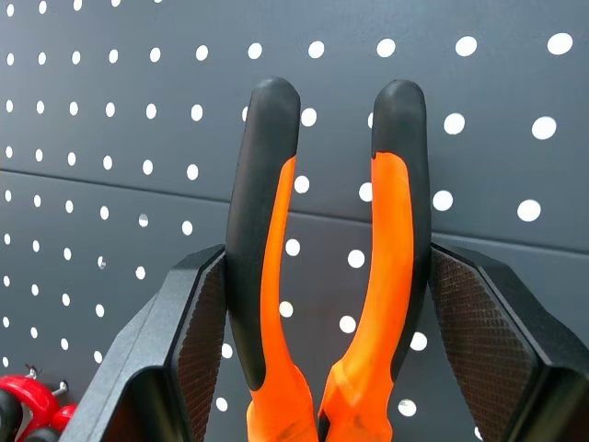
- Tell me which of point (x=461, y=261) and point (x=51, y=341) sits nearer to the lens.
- Point (x=461, y=261)
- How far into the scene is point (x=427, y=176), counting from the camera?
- 8.9 cm
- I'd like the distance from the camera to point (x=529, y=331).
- 6.2 cm
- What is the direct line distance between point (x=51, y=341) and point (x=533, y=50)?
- 25.1 cm
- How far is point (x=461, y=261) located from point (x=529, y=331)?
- 2.1 cm
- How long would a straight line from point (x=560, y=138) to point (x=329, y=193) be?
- 7.3 cm
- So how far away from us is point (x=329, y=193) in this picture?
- 13.4 cm
